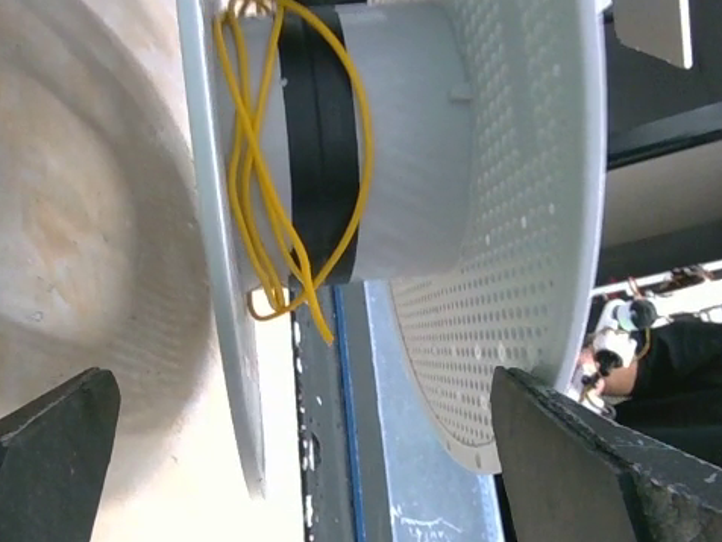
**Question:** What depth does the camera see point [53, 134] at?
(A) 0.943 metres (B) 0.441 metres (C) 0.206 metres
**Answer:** C

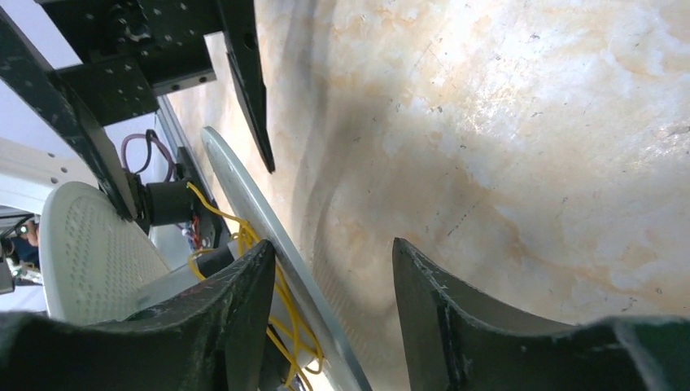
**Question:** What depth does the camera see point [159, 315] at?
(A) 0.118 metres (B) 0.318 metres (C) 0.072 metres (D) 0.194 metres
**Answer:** C

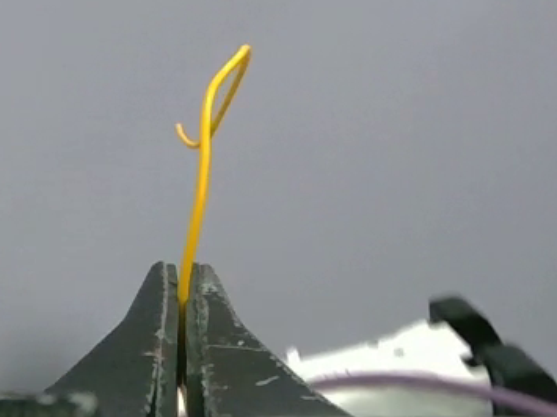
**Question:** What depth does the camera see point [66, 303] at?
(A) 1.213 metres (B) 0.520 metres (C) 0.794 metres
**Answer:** C

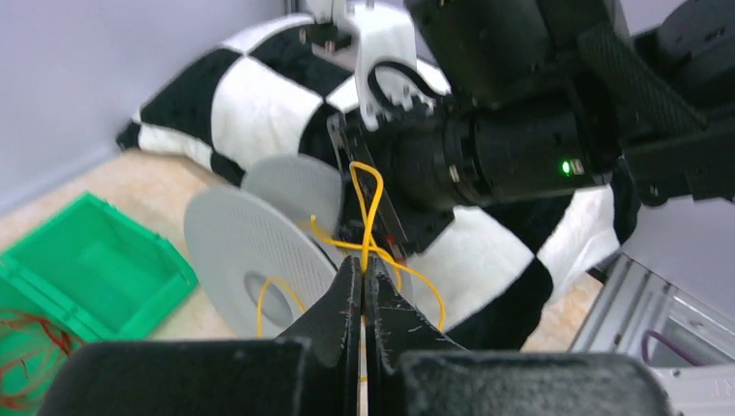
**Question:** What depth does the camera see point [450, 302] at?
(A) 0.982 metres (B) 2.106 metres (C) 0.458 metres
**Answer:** C

